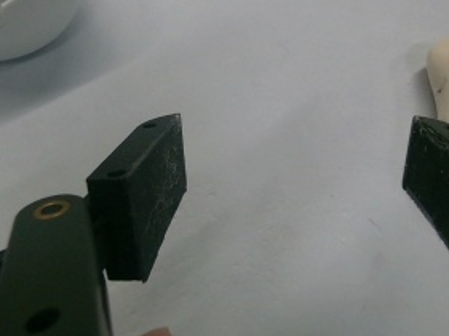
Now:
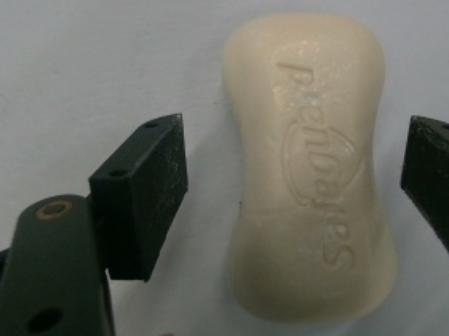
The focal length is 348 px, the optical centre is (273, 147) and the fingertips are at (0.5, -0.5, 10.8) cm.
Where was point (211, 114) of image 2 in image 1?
[405, 89]
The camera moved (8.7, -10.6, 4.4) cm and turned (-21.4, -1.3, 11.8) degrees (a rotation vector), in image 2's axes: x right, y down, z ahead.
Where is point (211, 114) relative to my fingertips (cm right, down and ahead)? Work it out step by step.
Same point in image 1: (405, 89)
Lens distortion: small
With the camera's turn undone = (405, 89) rotated by (21.4, 1.3, -11.8) degrees = (405, -95)
Parallax in y = -95 - 114 = -209 px
Pixels from centre = -95 - 147 = -242 px
Depth = (focal length * move down - pixels from centre * move ahead) / parallax = (348 * (-10.6) - (-242) * 4.4) / (-209) = (-3688.8 - (-1064.8)) / (-209) = -2624 / (-209) = 12.6 cm
Right of the camera = (x - centre x) * depth / focal length = (211 - 273) * 12.6 / 348 = -2.2 cm
Down from the camera = (y - centre y) * depth / focal length = (114 - 147) * 12.6 / 348 = -1.2 cm
Offset = (right, down, depth) - fingertips = (-2.2, -1.2, 12.6) - (0.5, -0.5, 10.8) = (-2.7, -0.7, 1.8) cm
Between the fingers? no
